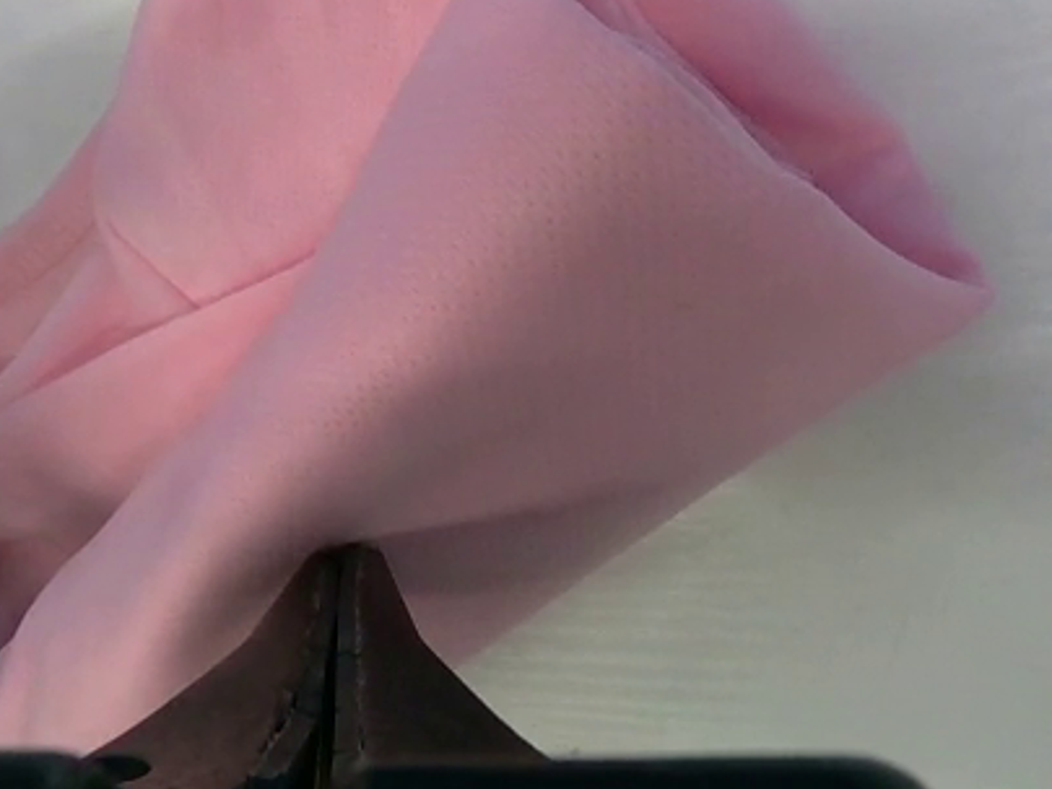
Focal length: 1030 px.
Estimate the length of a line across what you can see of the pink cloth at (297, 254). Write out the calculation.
Real size ≈ 13.0 cm
Endpoints: (140, 16), (533, 609)
Size in pixels = sqrt((533 - 140)^2 + (609 - 16)^2) = 711 px
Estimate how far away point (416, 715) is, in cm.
8.6
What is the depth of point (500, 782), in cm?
3.4
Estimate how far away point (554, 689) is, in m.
0.216
